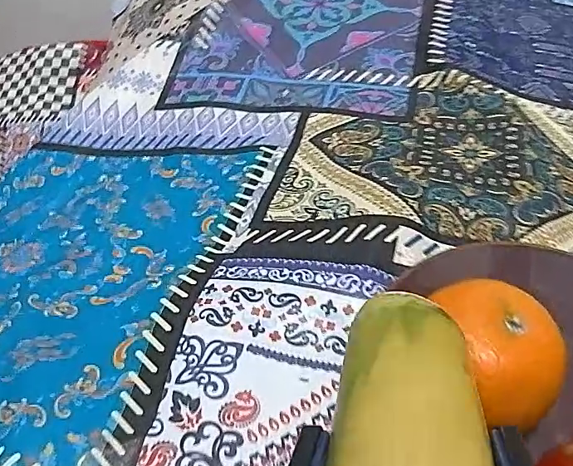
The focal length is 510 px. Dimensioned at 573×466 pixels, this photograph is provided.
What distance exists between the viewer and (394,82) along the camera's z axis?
0.383m

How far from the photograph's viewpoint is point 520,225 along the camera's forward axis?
26.7 cm

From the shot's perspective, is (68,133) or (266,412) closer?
(266,412)

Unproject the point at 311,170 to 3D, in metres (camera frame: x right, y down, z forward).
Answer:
(0.015, -0.040, 0.328)

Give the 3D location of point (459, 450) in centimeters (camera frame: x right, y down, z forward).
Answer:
(3.3, 4.3, 9.0)

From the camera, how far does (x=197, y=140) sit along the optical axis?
1.221 feet

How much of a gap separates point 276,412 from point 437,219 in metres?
0.141

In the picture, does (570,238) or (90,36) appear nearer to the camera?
(570,238)

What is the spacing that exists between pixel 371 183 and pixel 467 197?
0.191ft

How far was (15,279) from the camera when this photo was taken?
0.869ft

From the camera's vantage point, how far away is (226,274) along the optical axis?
24.8 centimetres

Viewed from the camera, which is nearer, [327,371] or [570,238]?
[327,371]

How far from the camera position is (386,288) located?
0.220 m

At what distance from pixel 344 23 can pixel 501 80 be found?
145mm

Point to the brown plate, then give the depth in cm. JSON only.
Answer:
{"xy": [512, 262], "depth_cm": 24.1}

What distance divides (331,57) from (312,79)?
30 mm

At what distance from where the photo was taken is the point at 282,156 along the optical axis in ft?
1.119

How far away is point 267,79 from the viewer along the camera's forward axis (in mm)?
399
